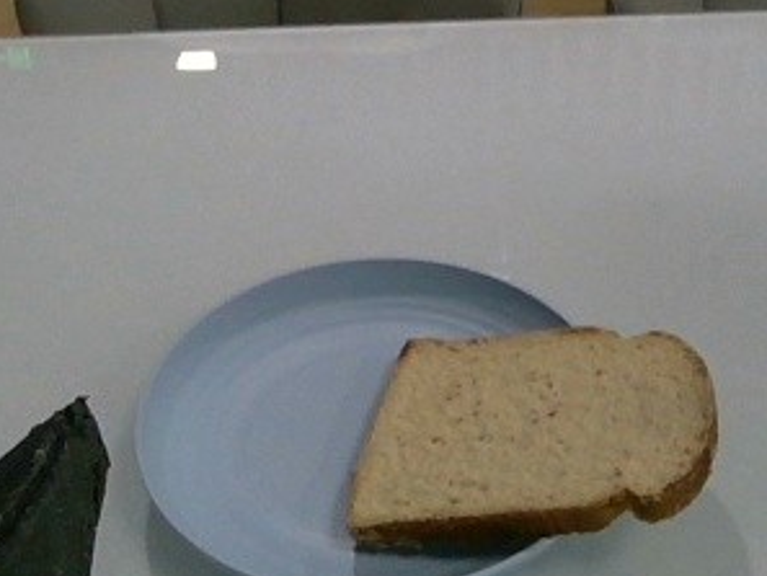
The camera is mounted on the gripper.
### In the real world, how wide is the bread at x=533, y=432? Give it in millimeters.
137 millimeters

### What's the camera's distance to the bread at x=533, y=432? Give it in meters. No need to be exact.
0.40 meters

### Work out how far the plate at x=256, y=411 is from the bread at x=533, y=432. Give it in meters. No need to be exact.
0.13 meters

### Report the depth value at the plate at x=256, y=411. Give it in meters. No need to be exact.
0.45 meters

